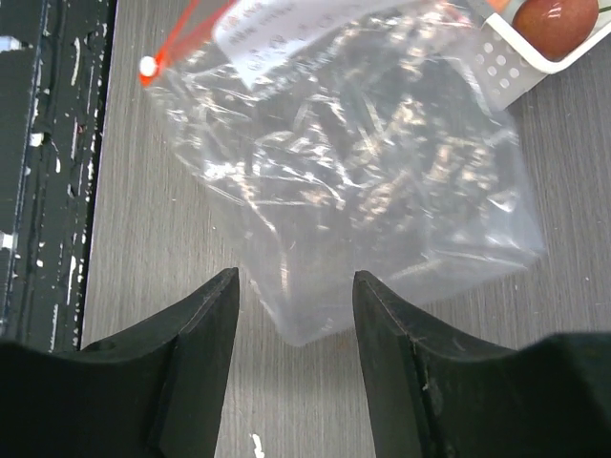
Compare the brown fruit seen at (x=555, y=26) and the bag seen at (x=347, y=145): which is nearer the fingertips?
the bag
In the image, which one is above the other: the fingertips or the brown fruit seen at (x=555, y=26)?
the brown fruit seen at (x=555, y=26)
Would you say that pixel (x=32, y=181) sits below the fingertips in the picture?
no
